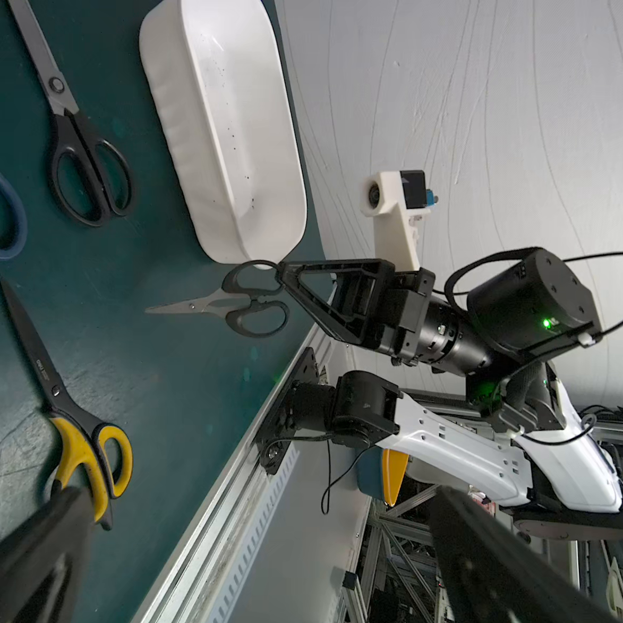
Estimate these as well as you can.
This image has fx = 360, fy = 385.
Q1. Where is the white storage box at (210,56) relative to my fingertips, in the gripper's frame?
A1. 57mm left, 141mm up and 402mm forward.

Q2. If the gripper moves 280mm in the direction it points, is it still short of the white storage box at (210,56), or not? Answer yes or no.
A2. Yes.

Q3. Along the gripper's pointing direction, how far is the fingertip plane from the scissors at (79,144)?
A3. 211mm.

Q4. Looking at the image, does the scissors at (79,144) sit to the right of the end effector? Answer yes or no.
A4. No.

